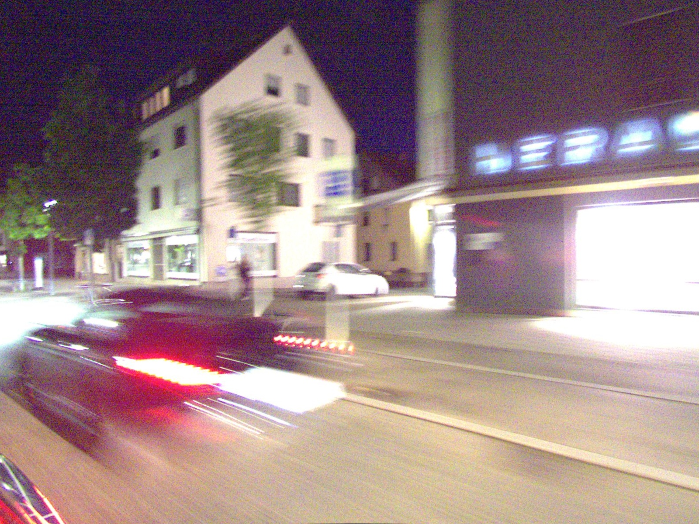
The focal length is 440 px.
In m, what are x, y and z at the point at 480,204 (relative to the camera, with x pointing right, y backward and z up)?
(3.35, -11.06, 1.43)

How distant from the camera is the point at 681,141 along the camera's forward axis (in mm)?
8642

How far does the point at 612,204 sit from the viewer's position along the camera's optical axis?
9.51 m

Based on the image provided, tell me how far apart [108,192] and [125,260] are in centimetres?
1390

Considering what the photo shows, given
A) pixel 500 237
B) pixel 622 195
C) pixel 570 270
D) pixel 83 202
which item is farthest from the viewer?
pixel 83 202

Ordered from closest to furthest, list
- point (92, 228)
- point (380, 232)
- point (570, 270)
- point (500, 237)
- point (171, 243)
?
1. point (570, 270)
2. point (500, 237)
3. point (92, 228)
4. point (171, 243)
5. point (380, 232)

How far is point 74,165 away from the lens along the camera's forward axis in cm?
1717

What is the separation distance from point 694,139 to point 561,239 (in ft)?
10.1

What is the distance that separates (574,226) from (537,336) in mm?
3468

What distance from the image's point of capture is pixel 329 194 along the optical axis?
7034 mm

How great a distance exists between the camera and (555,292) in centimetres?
1014

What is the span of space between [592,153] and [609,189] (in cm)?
118

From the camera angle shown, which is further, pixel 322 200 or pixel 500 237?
pixel 500 237

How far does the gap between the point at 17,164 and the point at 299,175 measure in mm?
24857

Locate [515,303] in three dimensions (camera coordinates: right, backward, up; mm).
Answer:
(4093, -10642, -1002)

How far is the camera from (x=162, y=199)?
2481cm

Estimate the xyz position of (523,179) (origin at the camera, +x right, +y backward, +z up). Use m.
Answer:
(4.05, -10.04, 1.86)

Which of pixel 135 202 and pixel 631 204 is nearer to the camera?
pixel 631 204

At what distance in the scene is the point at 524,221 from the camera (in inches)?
413

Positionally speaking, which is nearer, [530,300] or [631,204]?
[631,204]

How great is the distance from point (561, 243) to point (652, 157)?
2.45 metres

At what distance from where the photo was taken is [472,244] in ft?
36.6

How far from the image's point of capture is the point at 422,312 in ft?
38.2
